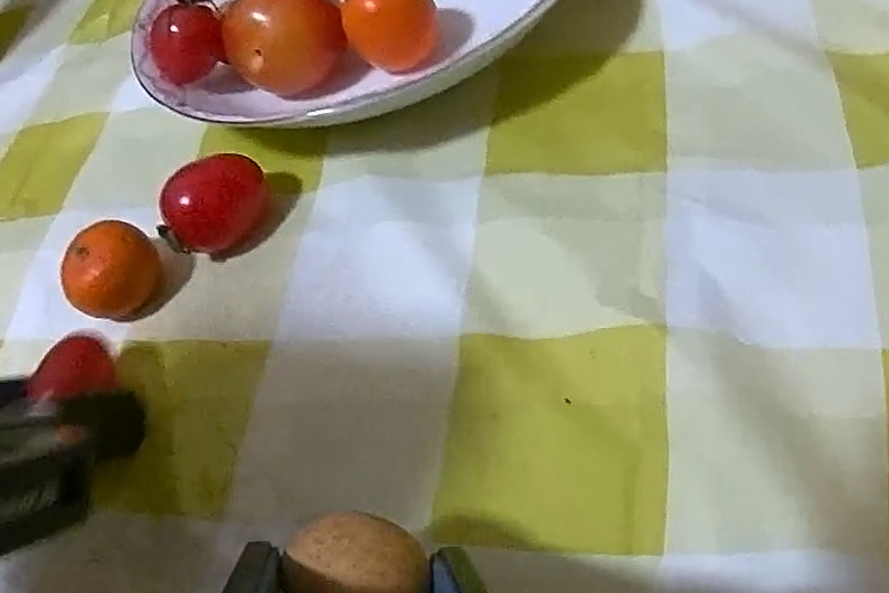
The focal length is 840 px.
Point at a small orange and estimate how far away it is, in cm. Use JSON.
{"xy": [109, 265], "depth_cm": 25.4}
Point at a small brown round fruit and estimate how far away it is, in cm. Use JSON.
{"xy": [357, 573], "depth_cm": 13.9}
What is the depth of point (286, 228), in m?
0.268
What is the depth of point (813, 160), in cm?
20.7
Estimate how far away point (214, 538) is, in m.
0.220
